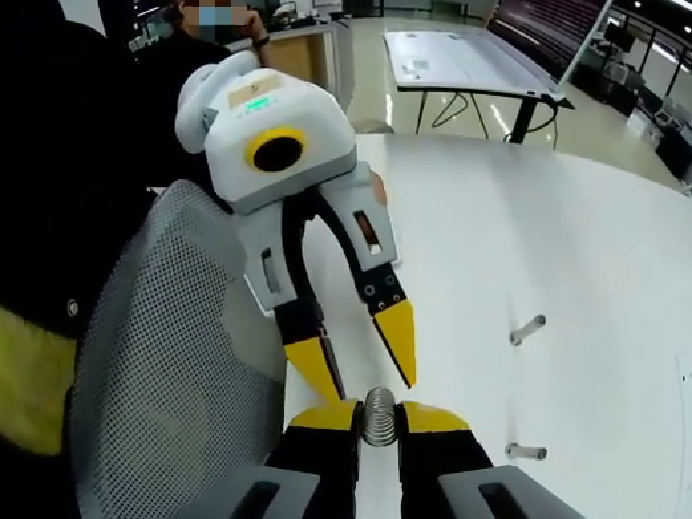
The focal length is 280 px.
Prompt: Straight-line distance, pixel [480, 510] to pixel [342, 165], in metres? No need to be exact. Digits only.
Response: 0.16

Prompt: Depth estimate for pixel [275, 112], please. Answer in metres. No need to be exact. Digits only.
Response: 0.10

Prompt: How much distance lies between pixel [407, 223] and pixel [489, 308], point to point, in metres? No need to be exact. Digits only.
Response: 0.15

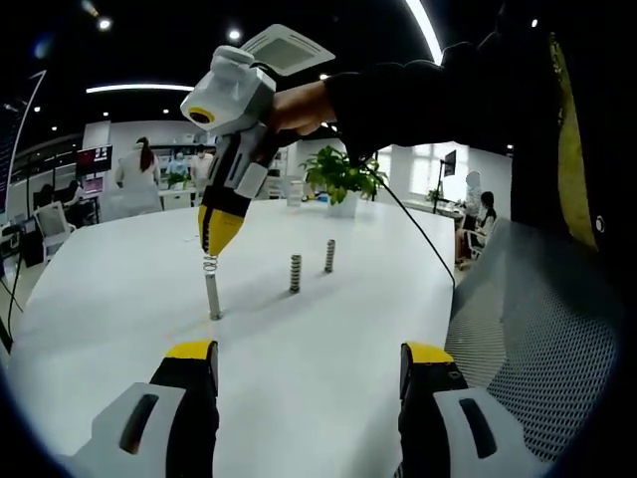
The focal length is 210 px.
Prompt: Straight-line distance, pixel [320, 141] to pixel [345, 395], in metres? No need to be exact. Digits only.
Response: 6.95

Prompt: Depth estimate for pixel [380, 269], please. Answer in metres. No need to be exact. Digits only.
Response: 0.41

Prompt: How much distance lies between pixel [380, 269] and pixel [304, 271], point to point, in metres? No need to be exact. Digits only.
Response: 0.16

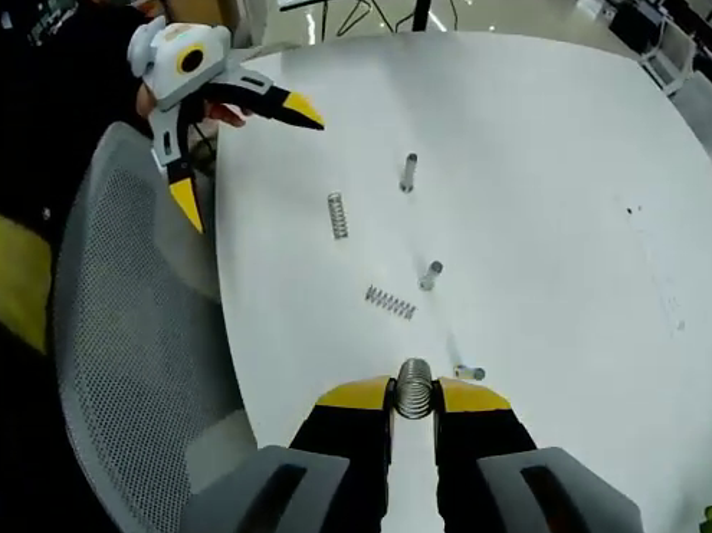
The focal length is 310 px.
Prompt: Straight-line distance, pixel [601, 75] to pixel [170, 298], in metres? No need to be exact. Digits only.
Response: 0.95

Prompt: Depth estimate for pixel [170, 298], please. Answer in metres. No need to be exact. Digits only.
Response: 0.29

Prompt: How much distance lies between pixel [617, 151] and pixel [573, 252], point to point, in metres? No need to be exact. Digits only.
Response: 0.28

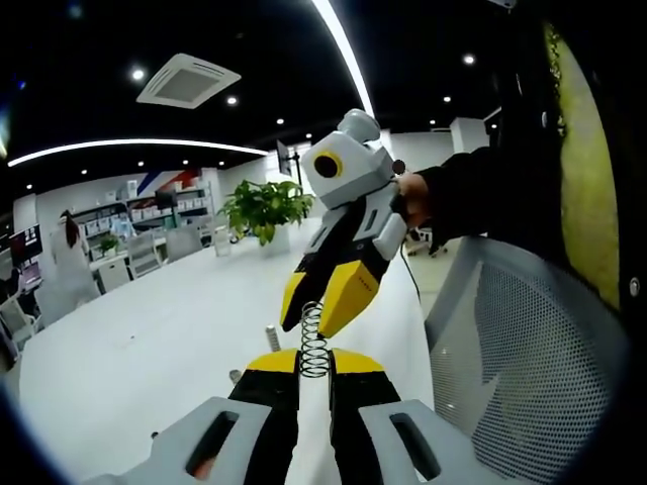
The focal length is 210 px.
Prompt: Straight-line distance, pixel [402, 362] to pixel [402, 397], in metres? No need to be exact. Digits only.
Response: 0.06

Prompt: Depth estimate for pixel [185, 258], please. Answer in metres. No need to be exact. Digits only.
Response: 1.10

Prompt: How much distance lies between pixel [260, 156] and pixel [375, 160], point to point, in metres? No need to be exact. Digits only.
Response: 6.70

